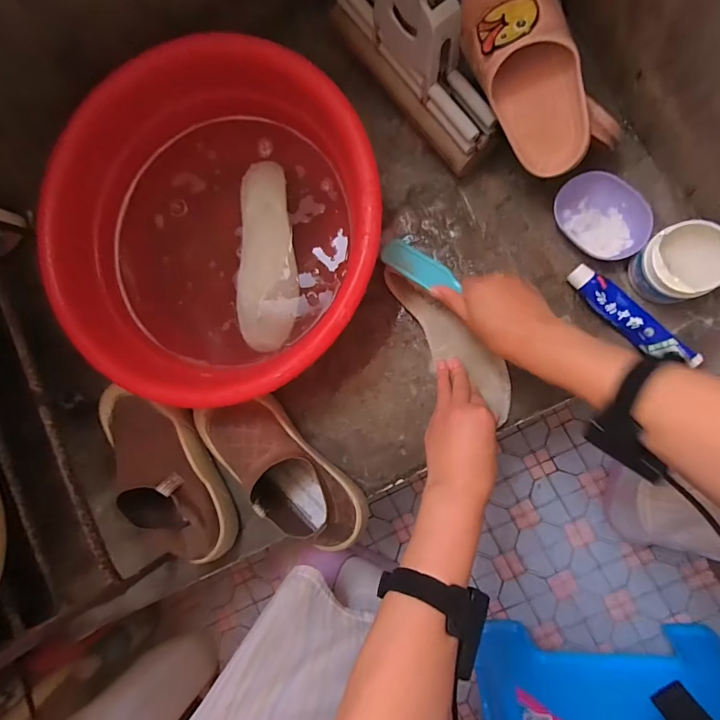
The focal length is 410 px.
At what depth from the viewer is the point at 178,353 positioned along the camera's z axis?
20.52 inches

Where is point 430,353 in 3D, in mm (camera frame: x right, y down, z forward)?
(90, -8, 524)

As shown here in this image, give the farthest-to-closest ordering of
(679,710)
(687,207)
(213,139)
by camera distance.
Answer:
(213,139), (687,207), (679,710)

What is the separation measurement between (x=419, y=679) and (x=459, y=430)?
0.213 metres

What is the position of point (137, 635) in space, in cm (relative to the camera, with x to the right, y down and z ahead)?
(-37.0, 45.7, 68.5)

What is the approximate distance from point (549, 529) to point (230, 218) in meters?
0.657

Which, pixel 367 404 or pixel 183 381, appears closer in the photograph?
pixel 183 381

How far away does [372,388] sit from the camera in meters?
0.541

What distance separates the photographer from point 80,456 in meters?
0.624

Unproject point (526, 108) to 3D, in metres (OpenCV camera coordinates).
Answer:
(0.173, -0.261, 0.428)

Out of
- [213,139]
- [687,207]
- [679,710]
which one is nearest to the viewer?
[679,710]

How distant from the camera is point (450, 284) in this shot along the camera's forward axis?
47.4 centimetres

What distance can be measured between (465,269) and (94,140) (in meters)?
0.472

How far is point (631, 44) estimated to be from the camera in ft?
1.426

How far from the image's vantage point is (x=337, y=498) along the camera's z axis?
1.523ft

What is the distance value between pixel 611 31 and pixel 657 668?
805 millimetres

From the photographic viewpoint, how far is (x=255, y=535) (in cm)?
55.4

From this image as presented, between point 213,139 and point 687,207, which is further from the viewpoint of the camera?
point 213,139

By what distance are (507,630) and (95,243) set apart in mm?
788

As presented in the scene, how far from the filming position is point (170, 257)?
0.533 meters

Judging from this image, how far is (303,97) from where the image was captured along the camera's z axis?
449 millimetres

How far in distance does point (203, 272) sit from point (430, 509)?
1.303 feet

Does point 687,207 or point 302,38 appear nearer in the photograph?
point 687,207
